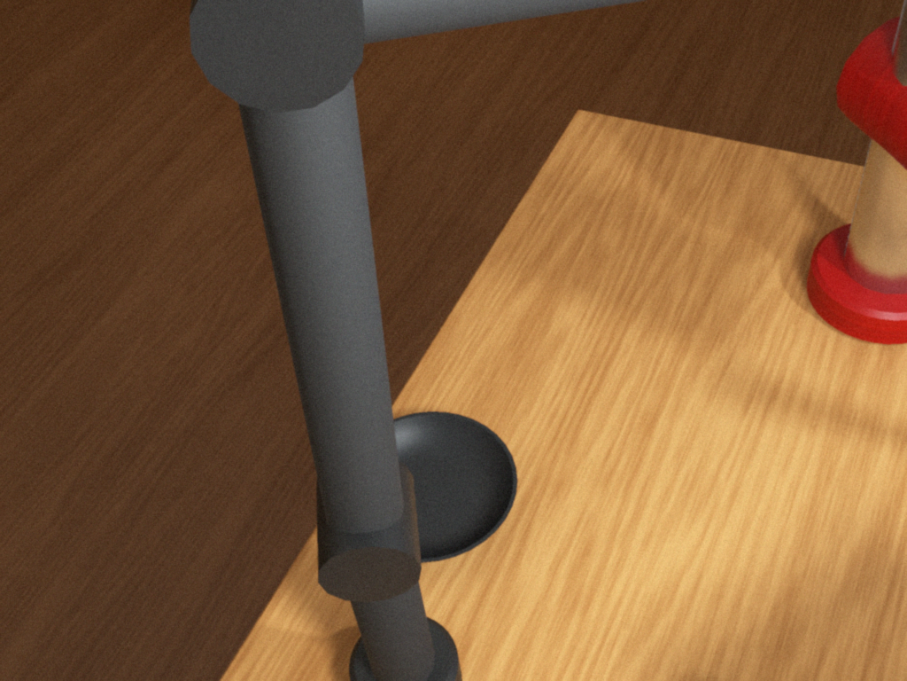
pixel (687, 414) camera range: 33 inches
pixel (431, 517) depth from viewpoint: 31 inches
pixel (419, 497) depth: 32 inches
pixel (422, 534) z distance from camera: 31 inches
depth to pixel (0, 290): 88 inches
pixel (219, 654) depth value: 65 inches
lens-to-pixel (465, 445) distance: 32 inches
direct distance pixel (687, 414)–pixel (431, 517): 8 inches
